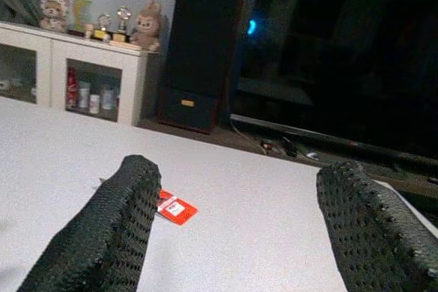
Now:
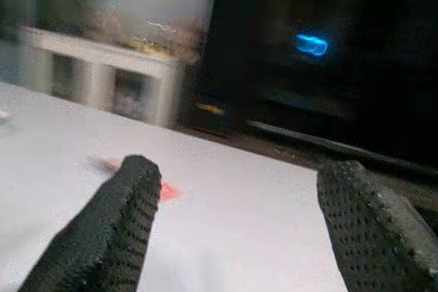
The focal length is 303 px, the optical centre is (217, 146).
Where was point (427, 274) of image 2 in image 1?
on the gripper
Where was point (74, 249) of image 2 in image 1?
on the gripper
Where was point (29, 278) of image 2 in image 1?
on the gripper
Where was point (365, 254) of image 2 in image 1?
on the gripper
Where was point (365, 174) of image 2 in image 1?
on the gripper
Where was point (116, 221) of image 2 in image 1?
on the gripper
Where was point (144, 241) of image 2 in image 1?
on the gripper
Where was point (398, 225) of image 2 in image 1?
on the gripper
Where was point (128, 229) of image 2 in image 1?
on the gripper
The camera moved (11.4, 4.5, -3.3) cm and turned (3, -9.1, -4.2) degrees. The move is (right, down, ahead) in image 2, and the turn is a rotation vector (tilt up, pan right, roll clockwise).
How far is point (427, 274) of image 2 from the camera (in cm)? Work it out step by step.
Same point in image 1: it moves with the camera, so can't triangulate
Depth by eye: about 5.5 cm
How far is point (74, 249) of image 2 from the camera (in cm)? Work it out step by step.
Same point in image 1: it moves with the camera, so can't triangulate
Depth by eye: about 5.8 cm
